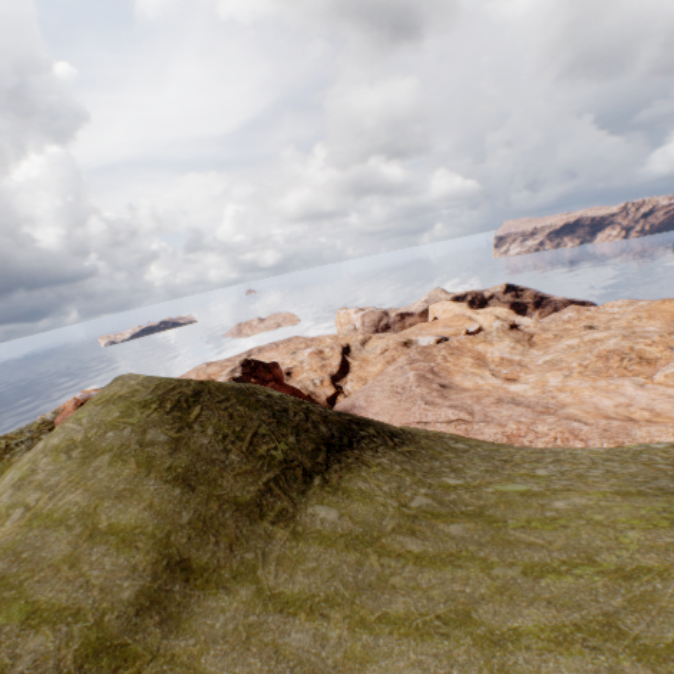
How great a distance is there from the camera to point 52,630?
1066 centimetres

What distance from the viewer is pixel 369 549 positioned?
14438 mm

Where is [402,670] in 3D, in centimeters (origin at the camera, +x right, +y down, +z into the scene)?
(139, 726, 954)

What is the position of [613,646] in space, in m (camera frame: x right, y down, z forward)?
(5.58, 6.36, 9.46)

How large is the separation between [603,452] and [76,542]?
85.4ft

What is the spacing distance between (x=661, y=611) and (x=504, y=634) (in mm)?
3369

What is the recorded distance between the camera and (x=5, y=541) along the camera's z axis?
14.2 m

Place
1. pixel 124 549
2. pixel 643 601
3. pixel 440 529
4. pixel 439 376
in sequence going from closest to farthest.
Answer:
pixel 643 601 < pixel 124 549 < pixel 440 529 < pixel 439 376

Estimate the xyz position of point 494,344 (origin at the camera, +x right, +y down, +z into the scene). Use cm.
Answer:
(1838, 138, 5695)

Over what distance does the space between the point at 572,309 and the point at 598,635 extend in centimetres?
7429

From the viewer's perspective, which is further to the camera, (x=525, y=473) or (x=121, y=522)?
(x=525, y=473)

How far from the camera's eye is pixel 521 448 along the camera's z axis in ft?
95.4

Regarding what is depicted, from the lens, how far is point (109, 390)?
2152cm

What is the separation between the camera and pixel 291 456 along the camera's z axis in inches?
755

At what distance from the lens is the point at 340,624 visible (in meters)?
11.3

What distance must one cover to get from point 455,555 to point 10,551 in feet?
46.9

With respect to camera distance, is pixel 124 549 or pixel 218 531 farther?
pixel 218 531

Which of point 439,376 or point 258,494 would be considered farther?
point 439,376

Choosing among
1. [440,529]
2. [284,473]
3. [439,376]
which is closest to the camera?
[440,529]

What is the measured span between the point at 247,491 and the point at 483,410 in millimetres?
24283

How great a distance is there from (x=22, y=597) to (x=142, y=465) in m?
5.75

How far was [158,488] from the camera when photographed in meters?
15.7

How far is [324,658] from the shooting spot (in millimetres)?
10207
